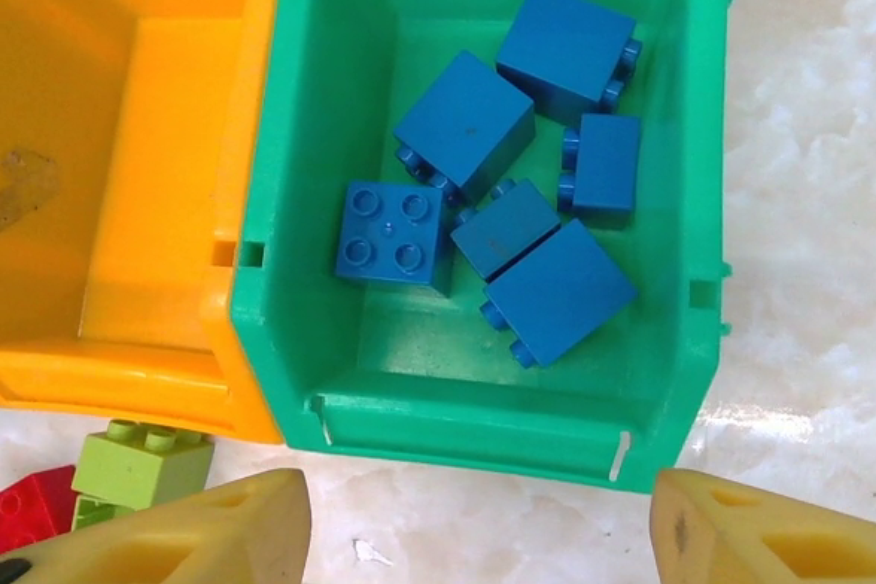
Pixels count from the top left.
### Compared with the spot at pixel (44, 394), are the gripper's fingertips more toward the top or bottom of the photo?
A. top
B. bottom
B

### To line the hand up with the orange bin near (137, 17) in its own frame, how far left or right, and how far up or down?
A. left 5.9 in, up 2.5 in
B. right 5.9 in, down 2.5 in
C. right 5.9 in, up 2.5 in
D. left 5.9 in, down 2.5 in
A

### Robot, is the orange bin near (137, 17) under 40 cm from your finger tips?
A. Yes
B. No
A

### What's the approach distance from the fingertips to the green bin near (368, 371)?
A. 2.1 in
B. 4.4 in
B

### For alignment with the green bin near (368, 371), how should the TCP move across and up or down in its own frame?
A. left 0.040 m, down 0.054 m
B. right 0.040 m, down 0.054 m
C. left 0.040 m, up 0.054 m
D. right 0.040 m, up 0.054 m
A

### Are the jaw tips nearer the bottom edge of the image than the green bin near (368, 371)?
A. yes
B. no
A

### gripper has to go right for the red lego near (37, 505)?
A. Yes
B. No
B

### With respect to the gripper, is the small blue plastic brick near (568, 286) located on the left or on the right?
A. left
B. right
B

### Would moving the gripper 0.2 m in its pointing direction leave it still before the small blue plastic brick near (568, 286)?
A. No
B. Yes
A

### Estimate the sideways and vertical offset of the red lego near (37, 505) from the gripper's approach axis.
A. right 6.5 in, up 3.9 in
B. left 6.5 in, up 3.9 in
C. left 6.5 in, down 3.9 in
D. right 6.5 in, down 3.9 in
C

